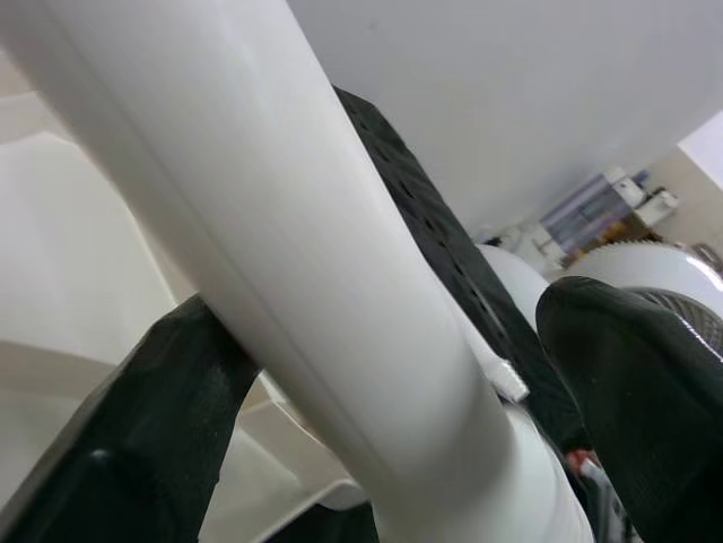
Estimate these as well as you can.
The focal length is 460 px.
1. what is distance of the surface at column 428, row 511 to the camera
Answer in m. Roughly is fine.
Its depth is about 0.08 meters.
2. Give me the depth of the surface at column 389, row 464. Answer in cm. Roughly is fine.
It's about 8 centimeters away.
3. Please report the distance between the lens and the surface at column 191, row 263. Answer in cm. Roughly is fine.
Its depth is about 7 centimeters.
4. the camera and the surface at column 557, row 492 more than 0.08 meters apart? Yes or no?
Yes.
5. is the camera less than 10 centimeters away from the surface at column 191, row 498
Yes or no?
Yes.
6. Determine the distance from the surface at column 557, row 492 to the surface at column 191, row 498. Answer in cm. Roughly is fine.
Around 7 centimeters.
